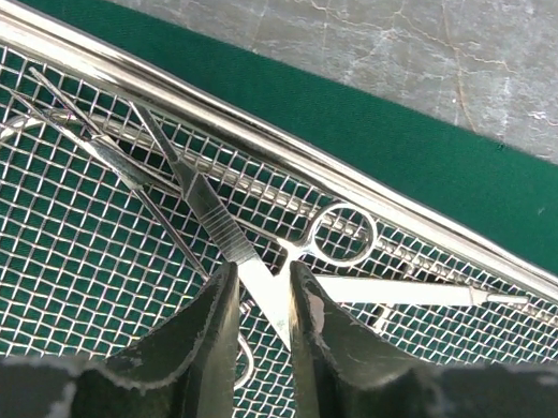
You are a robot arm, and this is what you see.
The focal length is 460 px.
**Can you tell how far the surface at (13, 275) is from the camera?
(a) 14.6 cm
(b) 3.1 cm
(c) 6.8 cm**
(a) 14.6 cm

**Can you tell how far the surface at (517, 42) is from the camera?
(a) 4.6 cm
(b) 11.4 cm
(c) 18.1 cm
(d) 7.2 cm**
(c) 18.1 cm

**Can you tell how far the surface at (251, 398) is from the camera?
(a) 18.4 cm
(b) 11.2 cm
(c) 6.8 cm
(d) 4.1 cm**
(a) 18.4 cm

**Can you tell how far the surface at (504, 233) is from the camera?
(a) 37.0 cm
(b) 11.3 cm
(c) 20.5 cm
(d) 66.9 cm**
(c) 20.5 cm

